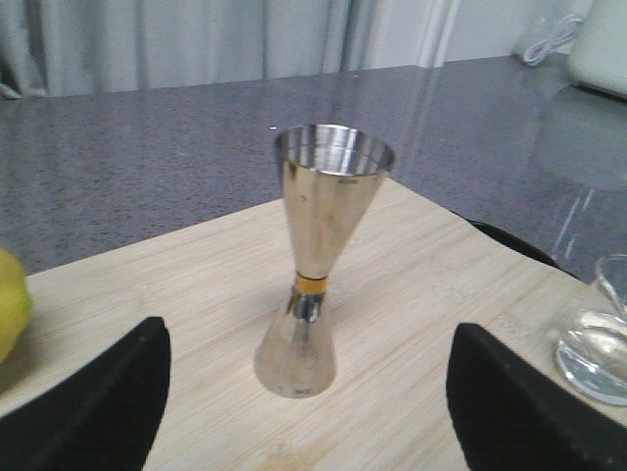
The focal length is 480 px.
Along the tool's pointing axis, how far past the tip is the jigger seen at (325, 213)? Answer in a sentence. The axial distance from the jaws to the jigger is 68 mm.
In the wrist camera image, what side-to-side and up-down translation aligns the tool tip with the jigger? Answer in a sentence. To point right at the jigger, I need to shift 6 mm right and 11 mm up.
